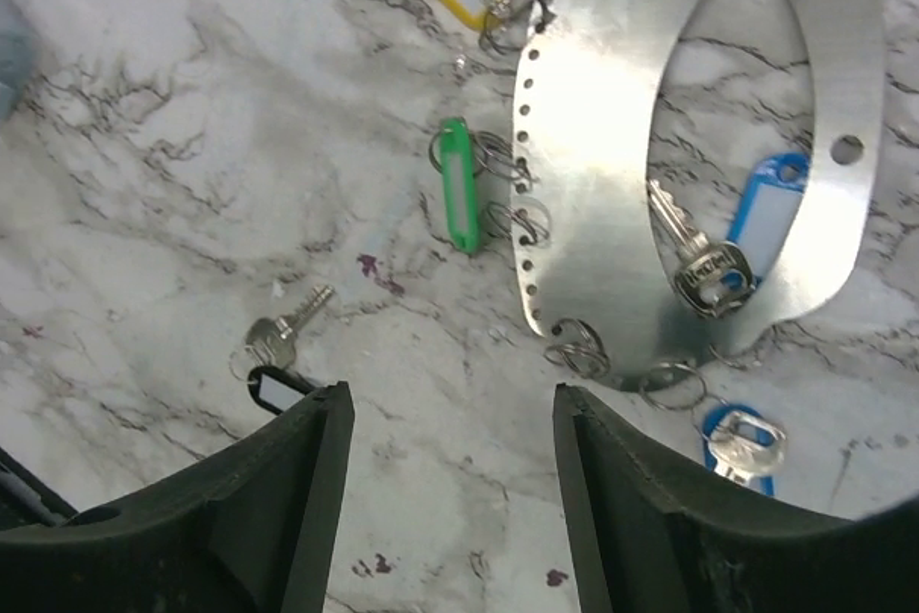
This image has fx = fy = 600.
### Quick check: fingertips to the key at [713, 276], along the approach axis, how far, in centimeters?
6.7

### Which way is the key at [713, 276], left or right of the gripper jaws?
right

